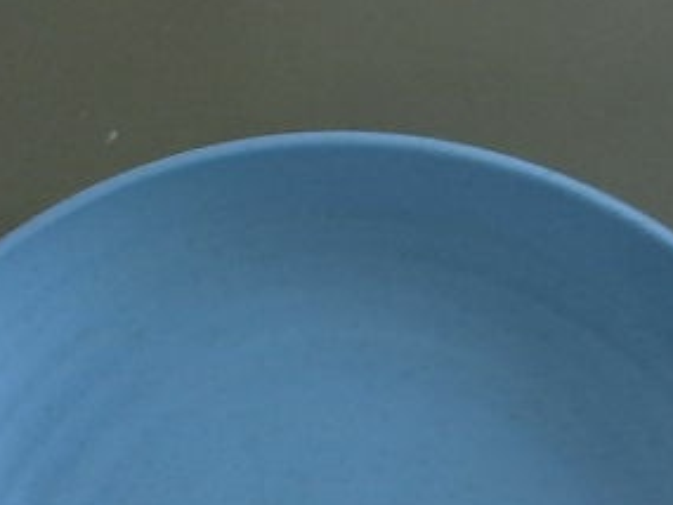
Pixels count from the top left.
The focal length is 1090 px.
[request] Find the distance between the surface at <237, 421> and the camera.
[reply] Roughly 21.4 centimetres.
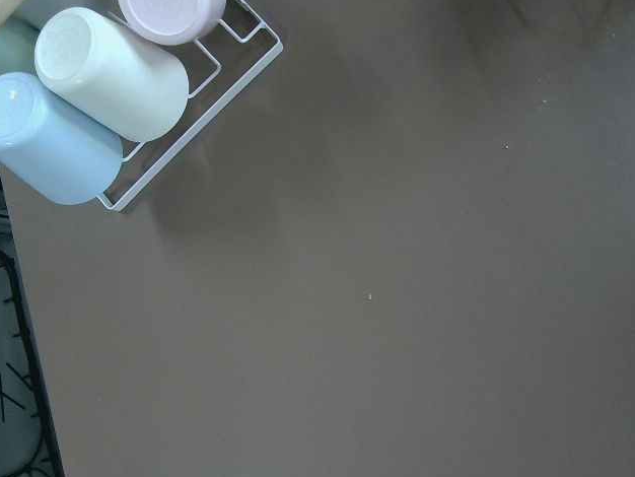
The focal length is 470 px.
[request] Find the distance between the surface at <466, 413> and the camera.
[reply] Roughly 38.9 centimetres.
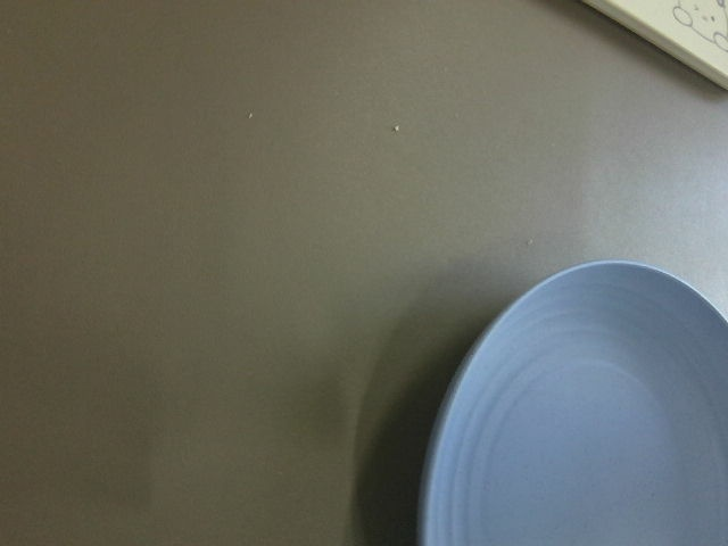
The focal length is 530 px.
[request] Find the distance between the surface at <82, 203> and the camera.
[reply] Roughly 18.0 centimetres.
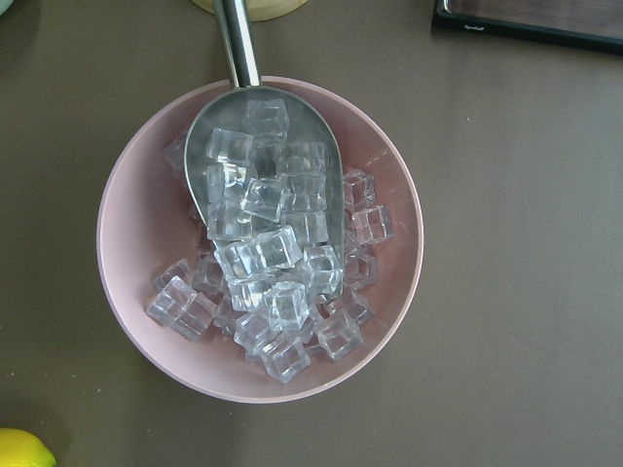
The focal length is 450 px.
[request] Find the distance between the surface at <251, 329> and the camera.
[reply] Roughly 29.5 centimetres.
